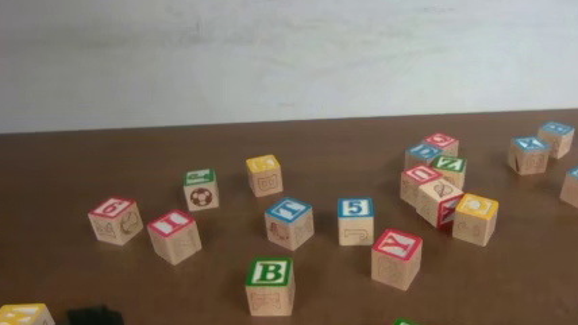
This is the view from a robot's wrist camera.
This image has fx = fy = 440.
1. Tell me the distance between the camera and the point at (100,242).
Maybe 41.9 cm.
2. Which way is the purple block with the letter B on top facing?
The B block is green, not purple.
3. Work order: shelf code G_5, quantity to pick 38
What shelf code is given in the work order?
G_5
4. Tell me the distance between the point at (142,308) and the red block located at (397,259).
About 19.5 cm apart.
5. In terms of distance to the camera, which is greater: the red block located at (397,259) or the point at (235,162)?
The point at (235,162).
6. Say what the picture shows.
Wooden alphabet blocks with colored tops are scattered across a dark brown surface in front of a pale wall.
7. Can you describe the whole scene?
Many wooden toy blocks with red, blue, green and yellow faces are spread over a dark brown surface. Some stand alone, while a group is clustered together toward the right. A plain whitish wall fills the background.
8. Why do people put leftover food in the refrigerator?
The cold slows the growth of germs, so the food stays good for longer.
